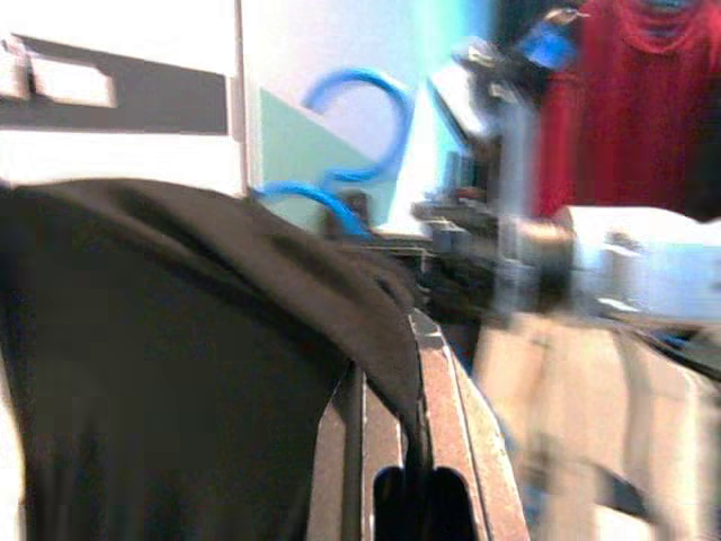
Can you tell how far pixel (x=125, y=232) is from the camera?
about 11.8 centimetres
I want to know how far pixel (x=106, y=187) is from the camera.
about 12.4 centimetres
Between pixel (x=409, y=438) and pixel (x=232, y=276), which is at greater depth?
pixel (x=232, y=276)
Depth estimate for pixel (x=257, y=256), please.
about 10.3 centimetres
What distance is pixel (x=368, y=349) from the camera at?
about 8.1 centimetres
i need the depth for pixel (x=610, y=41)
about 92.3 centimetres
